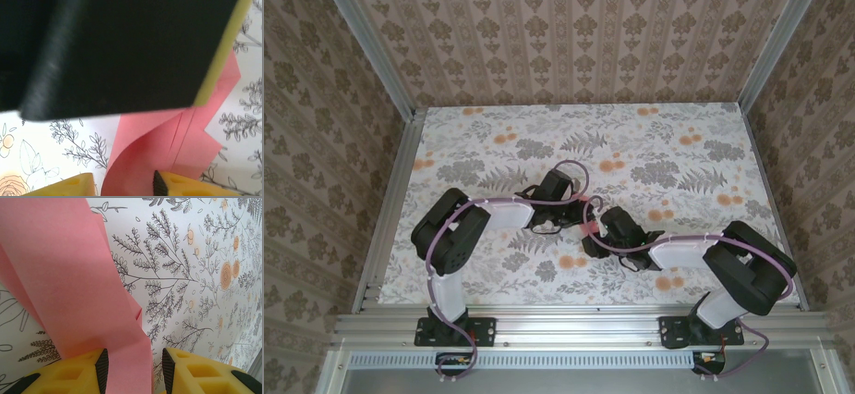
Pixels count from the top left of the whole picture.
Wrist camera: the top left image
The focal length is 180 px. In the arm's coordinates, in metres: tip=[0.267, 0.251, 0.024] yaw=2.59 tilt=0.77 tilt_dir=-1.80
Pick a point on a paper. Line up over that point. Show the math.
Paper: at (149, 140)
Going straight down, the gripper lands at: (127, 179)
Error right in the image ≈ 0.013 m
Error up in the image ≈ 0.021 m
Image right, in the arm's axes = (cos(yaw), sin(yaw)) = (cos(2.59), sin(2.59)) = (-0.852, 0.524)
Image up, in the arm's axes = (-sin(yaw), cos(yaw)) = (-0.524, -0.852)
Move = error right × image right + error up × image up = 0.013 × (-0.852, 0.524) + 0.021 × (-0.524, -0.852) = (-0.022, -0.011) m
New position = tip + move = (0.267, 0.251) + (-0.022, -0.011) = (0.245, 0.240) m
Distance to move = √((-0.022)² + (-0.011)²) = 0.025 m
Lined up before the move (within 0.02 m)? 0.025 ≥ 0.02, so no
